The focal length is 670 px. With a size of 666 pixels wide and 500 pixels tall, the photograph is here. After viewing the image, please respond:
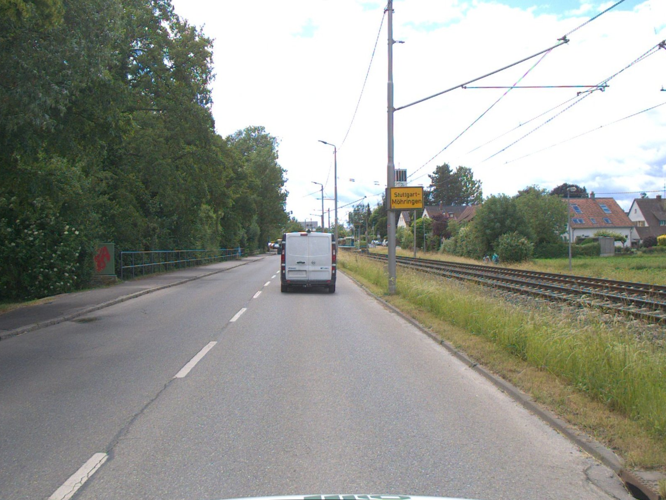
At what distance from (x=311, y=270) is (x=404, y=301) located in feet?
15.8

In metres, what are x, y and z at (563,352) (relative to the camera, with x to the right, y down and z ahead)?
(2.55, 1.08, 7.48)

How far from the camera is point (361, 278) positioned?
30200 millimetres

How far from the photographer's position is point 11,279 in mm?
24025

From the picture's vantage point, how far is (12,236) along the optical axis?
24.1m

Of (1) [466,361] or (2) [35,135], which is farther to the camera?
(2) [35,135]

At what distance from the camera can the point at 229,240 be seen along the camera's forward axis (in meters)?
74.5

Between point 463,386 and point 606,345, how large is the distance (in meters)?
1.58

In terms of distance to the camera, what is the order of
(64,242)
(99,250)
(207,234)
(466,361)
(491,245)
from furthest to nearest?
1. (491,245)
2. (207,234)
3. (99,250)
4. (64,242)
5. (466,361)

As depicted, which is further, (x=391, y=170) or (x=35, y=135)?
(x=391, y=170)

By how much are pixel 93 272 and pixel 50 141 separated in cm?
1021

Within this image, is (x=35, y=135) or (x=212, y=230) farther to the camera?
(x=212, y=230)

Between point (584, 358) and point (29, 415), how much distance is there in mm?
5533

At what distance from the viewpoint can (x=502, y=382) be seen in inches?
301

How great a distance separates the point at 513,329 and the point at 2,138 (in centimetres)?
1123

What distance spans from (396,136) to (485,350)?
11.9 metres

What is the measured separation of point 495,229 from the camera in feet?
238

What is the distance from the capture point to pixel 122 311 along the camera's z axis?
1646 cm

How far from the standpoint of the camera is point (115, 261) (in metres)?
28.1

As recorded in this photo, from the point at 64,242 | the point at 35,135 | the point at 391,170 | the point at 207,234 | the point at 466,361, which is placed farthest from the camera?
the point at 207,234

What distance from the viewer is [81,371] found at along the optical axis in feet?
27.8

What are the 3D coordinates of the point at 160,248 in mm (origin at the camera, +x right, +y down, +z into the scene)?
(-10173, -69, 39441)

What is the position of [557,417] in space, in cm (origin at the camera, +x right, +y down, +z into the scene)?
(201, 143, 604)
